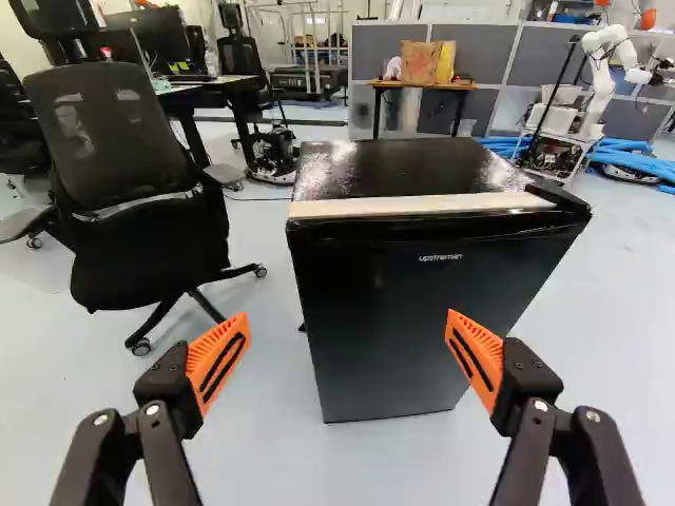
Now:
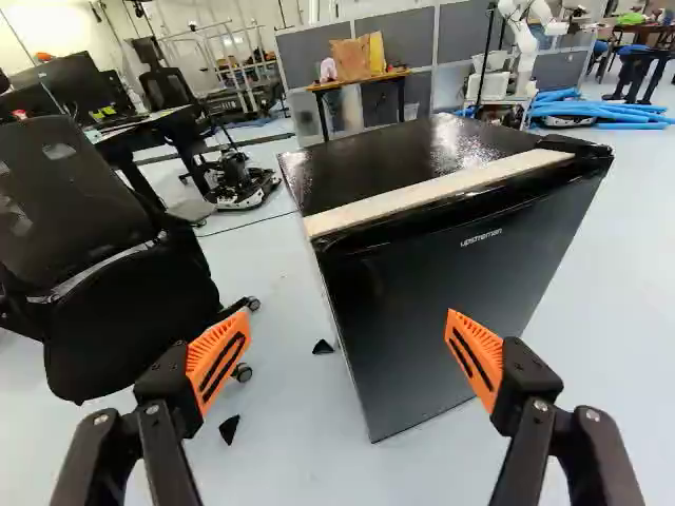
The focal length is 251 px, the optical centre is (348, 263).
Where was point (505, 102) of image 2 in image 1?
[565, 140]
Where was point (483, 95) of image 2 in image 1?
[544, 127]
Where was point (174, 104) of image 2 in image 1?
[242, 72]
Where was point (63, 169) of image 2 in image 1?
[129, 110]
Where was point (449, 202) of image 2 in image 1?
[419, 219]
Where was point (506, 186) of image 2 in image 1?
[480, 217]
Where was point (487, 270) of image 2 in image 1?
[451, 290]
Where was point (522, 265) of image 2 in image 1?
[489, 295]
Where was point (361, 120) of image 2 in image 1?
[414, 124]
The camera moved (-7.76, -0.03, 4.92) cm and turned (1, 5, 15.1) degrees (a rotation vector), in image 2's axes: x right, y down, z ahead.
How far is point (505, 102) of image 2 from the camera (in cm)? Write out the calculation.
In image 1: (565, 140)
Lens distortion: small
Without the rotation = (565, 140) rotated by (-1, -5, -15.1) degrees = (493, 107)
Shift in x = 493 − 505 = -12 px
Pixels from centre = 493 − 348 = 145 px
Depth = (focal length × move right − pixels from centre × move ahead) ÷ shift = (251 × (-7.76) − 145 × 4.92) ÷ (-12) = (-1947.76 − 713.4) ÷ (-12) = -2661.16 ÷ (-12) = 221.8 cm
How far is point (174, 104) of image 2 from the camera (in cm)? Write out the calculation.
In image 1: (242, 72)
Lens distortion: small
Without the rotation = (242, 72) rotated by (-1, -5, -15.1) degrees = (169, 108)
Shift in x = 169 − 174 = -5 px, too small to triangulate
Depth by eye ≈ 196.9 cm
